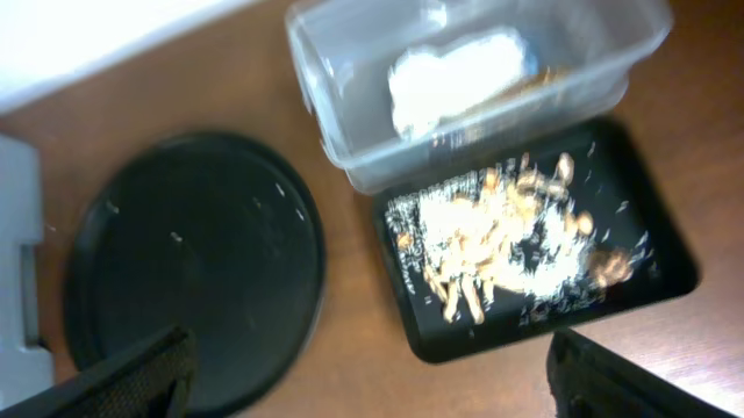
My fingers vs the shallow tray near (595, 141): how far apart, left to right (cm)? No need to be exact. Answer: Right by 24 cm
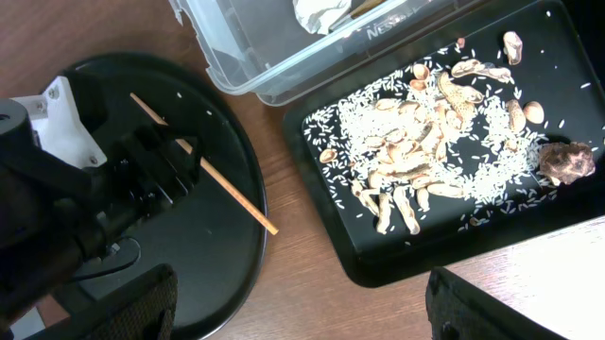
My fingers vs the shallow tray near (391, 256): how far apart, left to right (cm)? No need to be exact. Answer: Right by 9 cm
